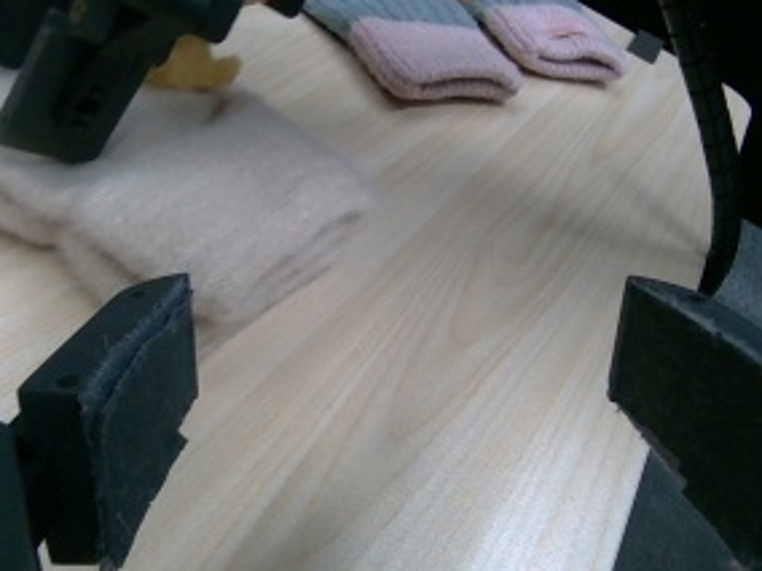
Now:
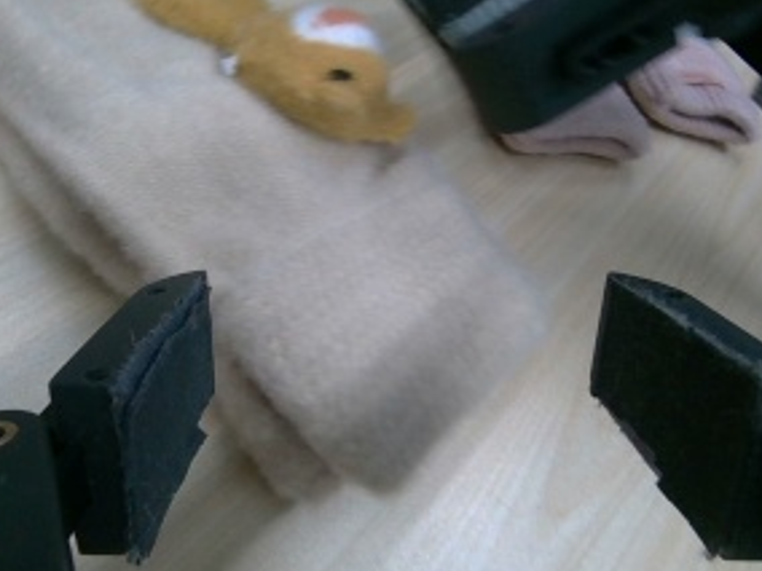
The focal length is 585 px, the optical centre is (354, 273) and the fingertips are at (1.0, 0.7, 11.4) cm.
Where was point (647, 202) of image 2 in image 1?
[532, 129]
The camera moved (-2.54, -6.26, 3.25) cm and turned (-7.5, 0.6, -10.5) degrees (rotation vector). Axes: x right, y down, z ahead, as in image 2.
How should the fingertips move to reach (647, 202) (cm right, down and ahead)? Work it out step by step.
Same point in image 1: (532, 129)
Lens distortion: small
Corrected for the turn = (532, 129) rotated by (7.5, -0.6, 10.5) degrees = (563, 82)
Parallax in y = 82 - 202 = -120 px
Pixels from centre = 82 - 273 = -191 px
Depth = (focal length × move down - pixels from centre × move ahead) / parallax = (585 × (-6.26) - (-191) × 3.25) / (-120) = (-3662.1 - (-620.75)) / (-120) = -3041.35 / (-120) = 25.3 cm
Right of the camera = (x - centre x) × depth / focal length = (647 - 354) × 25.3 / 585 = 12.7 cm
Down from the camera = (y - centre y) × depth / focal length = (202 - 273) × 25.3 / 585 = -3.1 cm
Offset = (right, down, depth) - fingertips = (12.7, -3.1, 25.3) - (1.0, 0.7, 11.4) = (11.7, -3.8, 13.9) cm
If I closed now, would that point be between the fingertips? no
